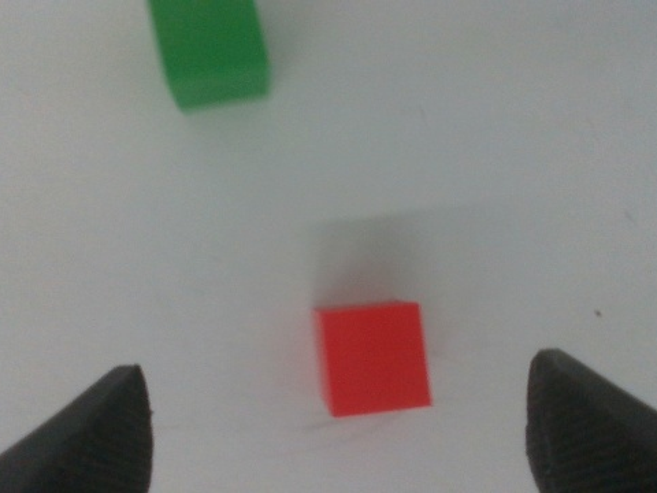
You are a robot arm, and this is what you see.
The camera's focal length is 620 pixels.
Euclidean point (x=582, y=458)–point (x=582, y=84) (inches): 12.3
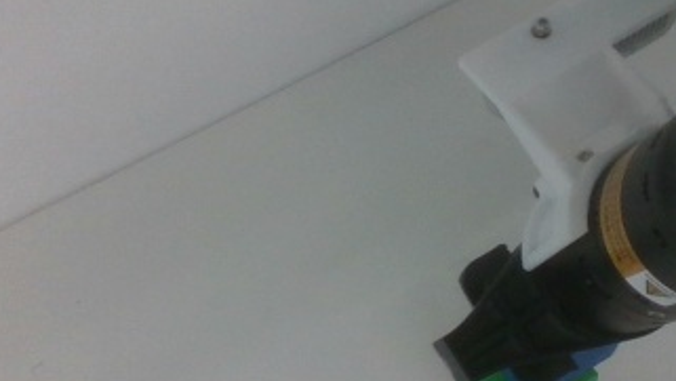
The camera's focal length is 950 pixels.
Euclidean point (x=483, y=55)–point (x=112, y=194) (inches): 17.6
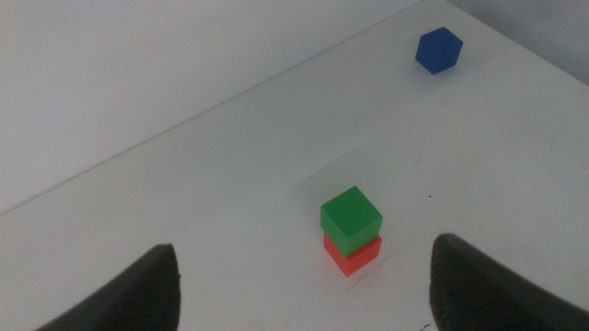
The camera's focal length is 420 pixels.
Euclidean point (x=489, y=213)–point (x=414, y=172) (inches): 4.5
